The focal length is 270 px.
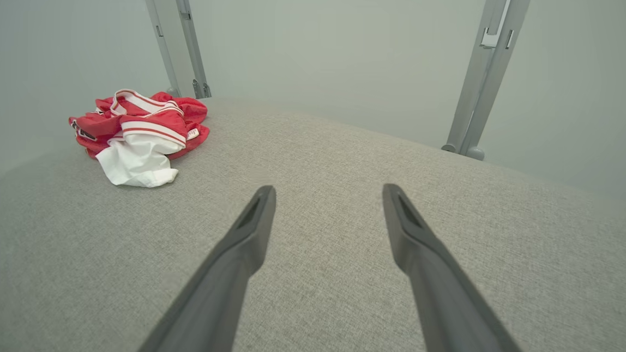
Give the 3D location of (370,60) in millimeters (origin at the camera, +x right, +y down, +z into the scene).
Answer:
(140, -280, 644)

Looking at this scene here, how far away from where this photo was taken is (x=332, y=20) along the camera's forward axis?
2.119 feet

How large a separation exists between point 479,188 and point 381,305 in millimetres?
189

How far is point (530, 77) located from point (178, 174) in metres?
0.620

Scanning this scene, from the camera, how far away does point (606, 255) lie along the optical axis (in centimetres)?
21.8

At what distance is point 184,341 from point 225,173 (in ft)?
0.924

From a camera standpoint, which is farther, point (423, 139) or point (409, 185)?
point (423, 139)

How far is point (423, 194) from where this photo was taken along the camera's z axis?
11.26 inches

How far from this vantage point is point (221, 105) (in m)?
0.520

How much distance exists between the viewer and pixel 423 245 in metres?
0.079

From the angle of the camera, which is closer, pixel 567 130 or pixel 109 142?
pixel 109 142

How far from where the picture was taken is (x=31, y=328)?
0.186 m

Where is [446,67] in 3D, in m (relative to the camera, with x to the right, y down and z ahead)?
(0.284, -0.230, 0.559)

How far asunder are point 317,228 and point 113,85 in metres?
0.878

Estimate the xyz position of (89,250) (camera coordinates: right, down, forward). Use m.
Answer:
(-0.202, 0.067, 0.242)

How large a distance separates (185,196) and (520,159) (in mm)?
647

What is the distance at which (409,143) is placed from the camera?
38.9 centimetres

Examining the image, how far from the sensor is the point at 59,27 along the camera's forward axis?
0.656 m

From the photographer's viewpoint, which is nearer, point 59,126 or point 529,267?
point 529,267

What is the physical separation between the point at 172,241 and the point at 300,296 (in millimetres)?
132

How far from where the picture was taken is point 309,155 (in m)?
0.354

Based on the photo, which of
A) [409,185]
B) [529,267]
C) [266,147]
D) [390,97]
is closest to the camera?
[529,267]

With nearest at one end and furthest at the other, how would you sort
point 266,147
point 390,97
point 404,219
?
1. point 404,219
2. point 266,147
3. point 390,97
